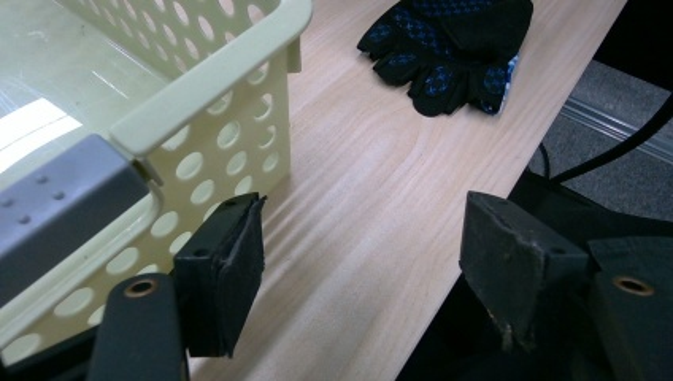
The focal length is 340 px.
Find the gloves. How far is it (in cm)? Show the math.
Position in the image: (453, 48)
Endpoints: (370, 58), (516, 58)
Apparent size = 516 - 370 = 146 px
Physical size ≈ 8.3 cm
Distance = focal length × physical size / apparent size = 340 × 8.3 / 146 = 19.3 cm
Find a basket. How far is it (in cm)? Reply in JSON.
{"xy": [207, 88], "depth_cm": 7.4}
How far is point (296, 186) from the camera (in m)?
0.16
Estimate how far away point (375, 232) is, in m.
0.15
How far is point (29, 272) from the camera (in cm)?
6.1
